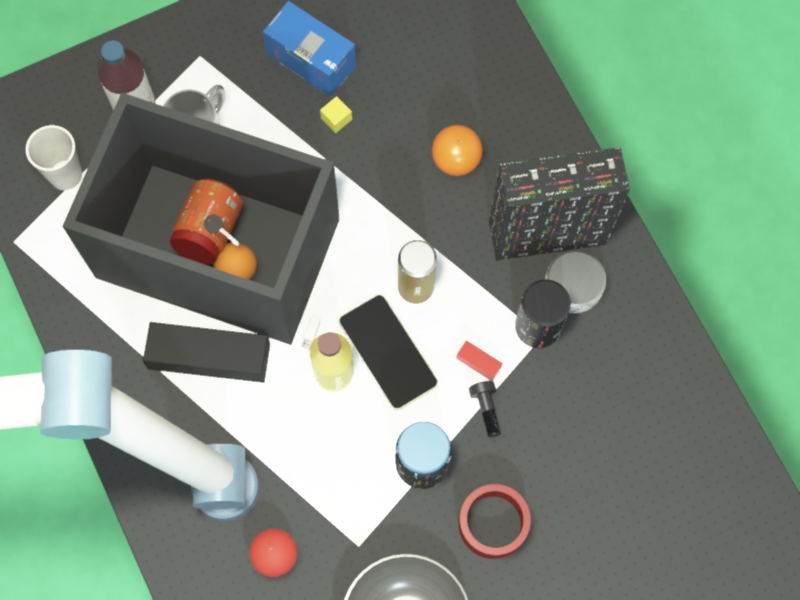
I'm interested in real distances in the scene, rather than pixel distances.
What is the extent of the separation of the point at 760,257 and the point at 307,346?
4.299 feet

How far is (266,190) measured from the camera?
6.713 feet

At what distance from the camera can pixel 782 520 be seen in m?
1.976

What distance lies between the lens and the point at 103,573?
110.22 inches

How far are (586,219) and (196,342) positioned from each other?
1.840ft

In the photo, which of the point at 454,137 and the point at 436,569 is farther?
the point at 454,137

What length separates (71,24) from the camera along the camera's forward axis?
3141mm

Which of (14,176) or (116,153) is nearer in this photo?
(116,153)

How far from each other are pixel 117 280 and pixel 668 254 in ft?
4.451

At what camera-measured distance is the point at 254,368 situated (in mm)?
1981

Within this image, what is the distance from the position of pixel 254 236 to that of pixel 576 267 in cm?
46.4

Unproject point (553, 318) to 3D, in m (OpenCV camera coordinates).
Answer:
(0.205, 0.025, 1.930)

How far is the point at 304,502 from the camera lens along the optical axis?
1.979 m

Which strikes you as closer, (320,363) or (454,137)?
(320,363)

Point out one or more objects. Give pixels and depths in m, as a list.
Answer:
- can (579, 278): 2.039 m
- jar (422, 455): 1.879 m

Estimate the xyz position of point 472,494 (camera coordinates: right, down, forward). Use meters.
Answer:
(0.097, 0.261, 1.936)

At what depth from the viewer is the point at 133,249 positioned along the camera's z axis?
1851mm

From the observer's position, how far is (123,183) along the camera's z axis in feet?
6.595
